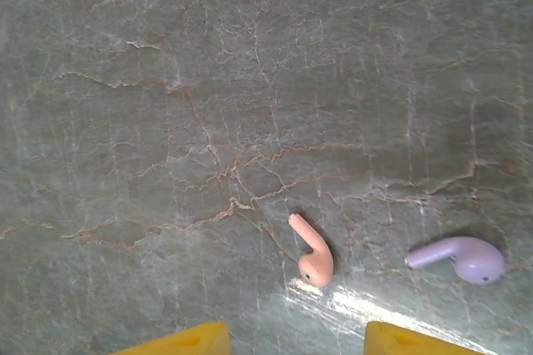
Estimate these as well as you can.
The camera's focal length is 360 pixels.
In image coordinates, the lilac earbud near (460, 257) lies on the following side of the gripper: right.
Compared with the lilac earbud near (460, 257), the loose salmon-pink earbud near (318, 269) sits to the left in the photo.
